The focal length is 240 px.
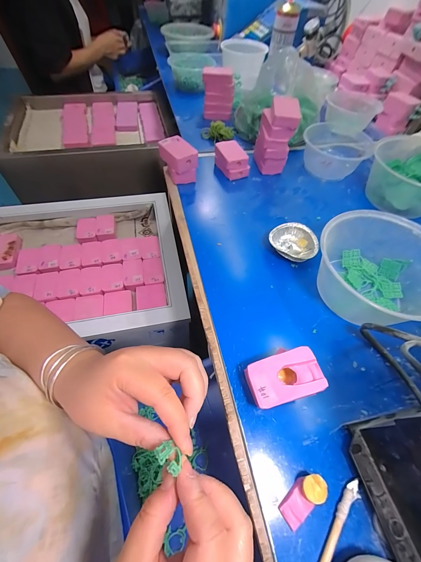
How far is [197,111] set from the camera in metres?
0.690

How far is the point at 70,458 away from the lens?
0.204 metres

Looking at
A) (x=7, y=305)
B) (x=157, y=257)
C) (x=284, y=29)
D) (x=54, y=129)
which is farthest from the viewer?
(x=54, y=129)

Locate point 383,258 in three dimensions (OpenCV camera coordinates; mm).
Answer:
(259, -33, 369)

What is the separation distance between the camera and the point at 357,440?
0.768ft

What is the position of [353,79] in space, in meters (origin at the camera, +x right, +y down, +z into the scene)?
(0.376, -0.528, 0.677)

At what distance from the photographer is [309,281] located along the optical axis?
14.26 inches

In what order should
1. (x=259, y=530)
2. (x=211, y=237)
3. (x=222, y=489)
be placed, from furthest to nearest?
(x=211, y=237), (x=259, y=530), (x=222, y=489)

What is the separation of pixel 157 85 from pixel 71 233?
0.656 m

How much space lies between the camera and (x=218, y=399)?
0.388 m

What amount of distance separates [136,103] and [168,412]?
1.068 m

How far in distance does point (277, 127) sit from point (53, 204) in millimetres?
563

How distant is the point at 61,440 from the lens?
203 millimetres

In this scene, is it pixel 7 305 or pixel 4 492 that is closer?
pixel 4 492

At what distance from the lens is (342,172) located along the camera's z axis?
52.2 cm

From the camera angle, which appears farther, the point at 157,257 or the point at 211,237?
the point at 157,257

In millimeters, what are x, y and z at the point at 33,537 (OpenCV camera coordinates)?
(-119, 173, 153)

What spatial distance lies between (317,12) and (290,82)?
46.3 cm

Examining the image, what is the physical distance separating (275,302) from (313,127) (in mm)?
406

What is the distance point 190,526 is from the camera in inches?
4.87

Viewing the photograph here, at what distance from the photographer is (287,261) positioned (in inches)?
15.07

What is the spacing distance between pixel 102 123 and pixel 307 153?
685 millimetres

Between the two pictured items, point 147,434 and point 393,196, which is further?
point 393,196
